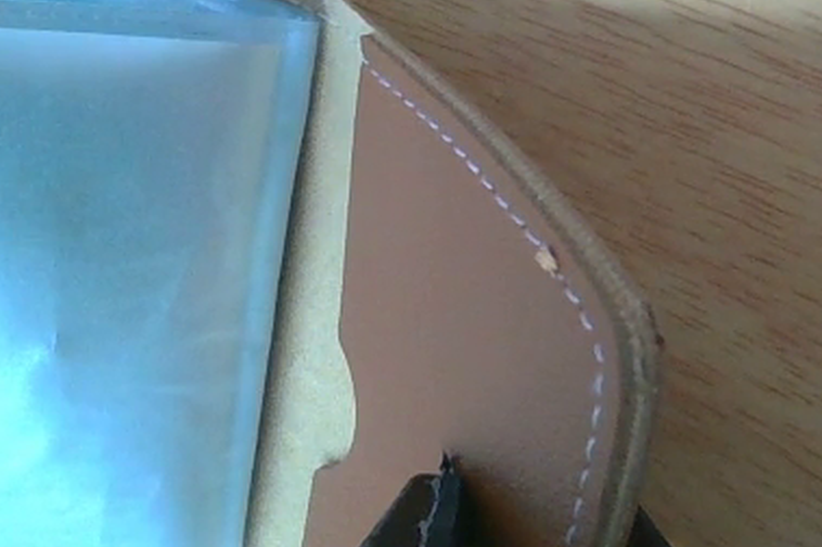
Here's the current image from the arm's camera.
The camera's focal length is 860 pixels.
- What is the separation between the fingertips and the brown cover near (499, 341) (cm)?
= 2.3
